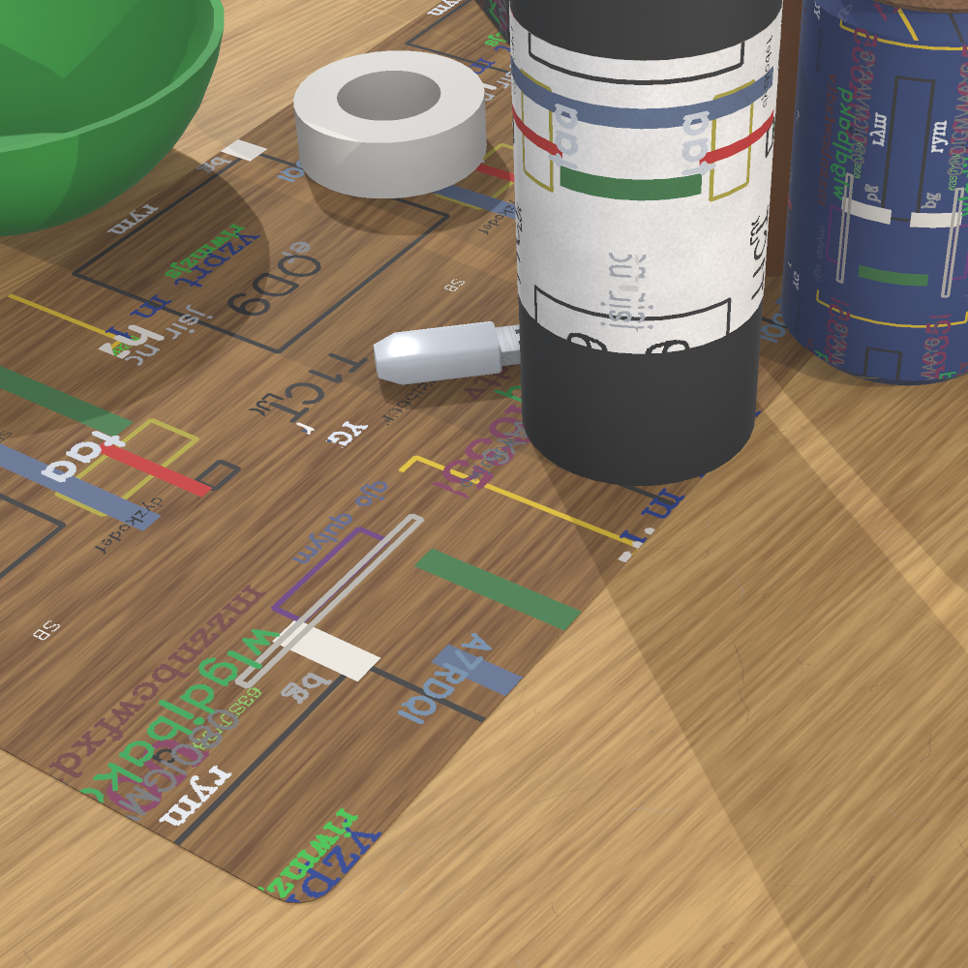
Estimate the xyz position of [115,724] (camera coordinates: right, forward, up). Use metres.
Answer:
(-0.080, 0.425, -0.052)

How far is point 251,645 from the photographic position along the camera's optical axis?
442 millimetres

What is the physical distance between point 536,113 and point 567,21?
2.7 centimetres

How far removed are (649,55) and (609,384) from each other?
3.39 inches

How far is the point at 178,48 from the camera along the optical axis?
610 mm

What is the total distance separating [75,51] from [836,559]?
0.318m

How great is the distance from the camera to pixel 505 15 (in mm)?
659

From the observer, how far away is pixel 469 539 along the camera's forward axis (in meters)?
0.467

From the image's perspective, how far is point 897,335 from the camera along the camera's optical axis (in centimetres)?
49.1

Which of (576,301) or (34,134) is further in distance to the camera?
(34,134)

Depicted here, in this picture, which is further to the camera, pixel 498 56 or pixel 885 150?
pixel 498 56

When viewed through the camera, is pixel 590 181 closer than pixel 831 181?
Yes

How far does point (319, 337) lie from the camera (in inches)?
21.05

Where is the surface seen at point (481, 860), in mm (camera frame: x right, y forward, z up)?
(0, 392, -75)

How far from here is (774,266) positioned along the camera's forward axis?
0.547 meters

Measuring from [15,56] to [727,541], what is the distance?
1.016ft

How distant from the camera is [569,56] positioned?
413mm

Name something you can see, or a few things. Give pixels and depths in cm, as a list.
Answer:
- plug (446,352): 51.2 cm
